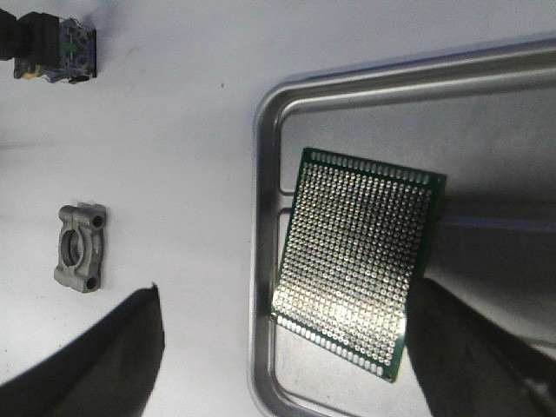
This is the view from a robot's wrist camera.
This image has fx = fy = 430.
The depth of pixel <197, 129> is 0.23 m.
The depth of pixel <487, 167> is 0.14 m.
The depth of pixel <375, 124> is 0.17 m.
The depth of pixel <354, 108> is 0.17 m.
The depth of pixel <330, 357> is 0.18 m.
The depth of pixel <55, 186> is 0.32 m.
